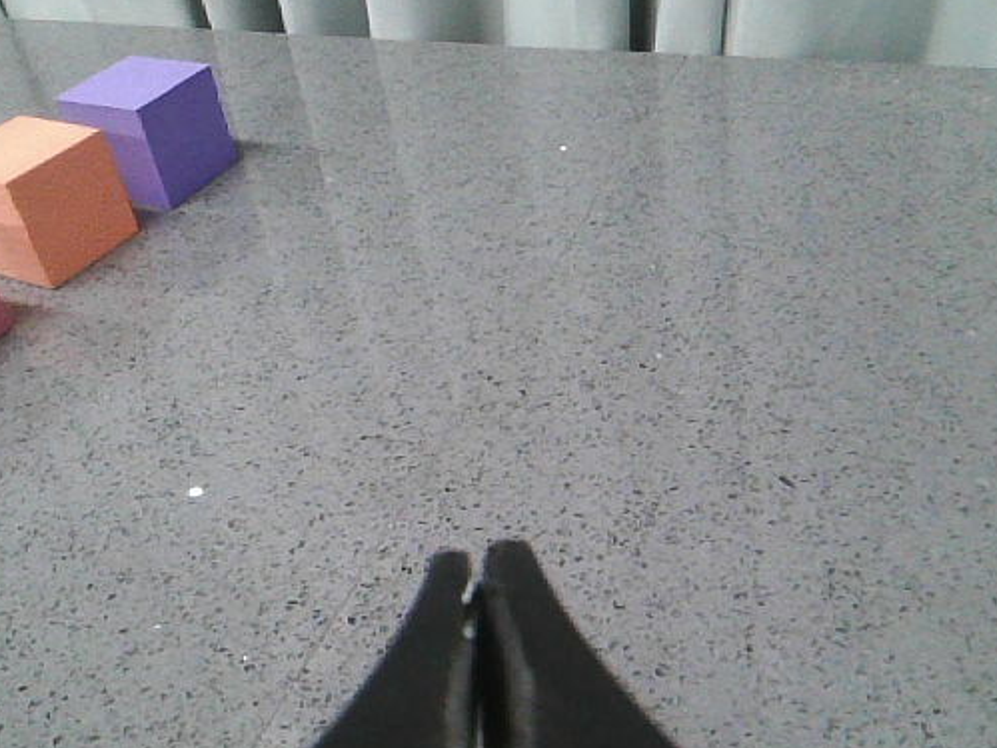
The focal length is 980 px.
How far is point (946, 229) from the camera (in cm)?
44.4
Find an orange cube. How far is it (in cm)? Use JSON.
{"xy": [36, 195], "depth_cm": 46.9}
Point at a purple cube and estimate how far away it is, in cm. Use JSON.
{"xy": [156, 107], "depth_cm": 51.8}
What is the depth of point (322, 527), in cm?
34.5
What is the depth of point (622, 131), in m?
0.557
